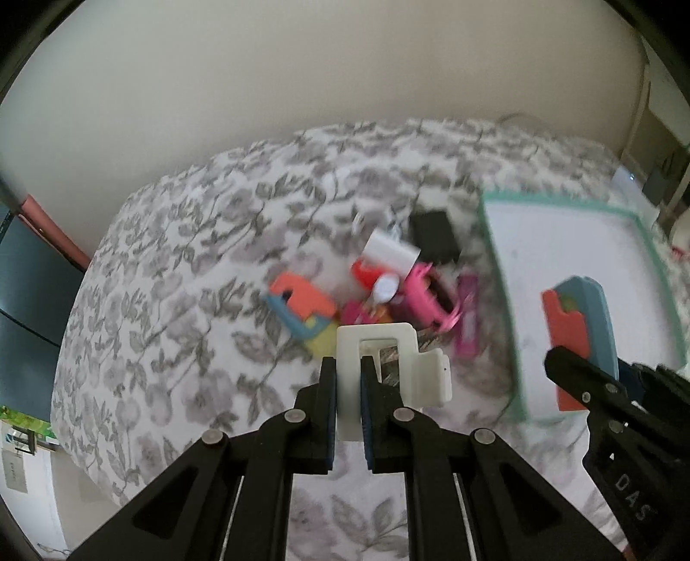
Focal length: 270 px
Q1. Which one's further back, the point at 153,181 or the black charger at 434,237?
(A) the black charger at 434,237
(B) the point at 153,181
A1. B

Q2. Which one's further back, the cream hook-shaped block at 388,358 or the magenta lighter at 468,319?
(A) the cream hook-shaped block
(B) the magenta lighter
A2. B

Q3. Which one's further back, the floral tablecloth at 181,268 or the white adapter at 390,255?
(A) the floral tablecloth
(B) the white adapter
A3. A

Q4. Which one's further back, the pink watch at 429,304 or the point at 398,156?
(A) the point at 398,156
(B) the pink watch at 429,304
A4. A

Q5. Which one's further back, the point at 233,141 or the point at 502,305?
(A) the point at 502,305
(B) the point at 233,141
A5. B

Q6. Which one's further back, the point at 139,309 or the point at 321,301?
(A) the point at 321,301
(B) the point at 139,309
A6. B

Q7. Tell me the distance from the viewpoint to the point at 236,297.
(A) 288 millimetres
(B) 519 millimetres
A7. A

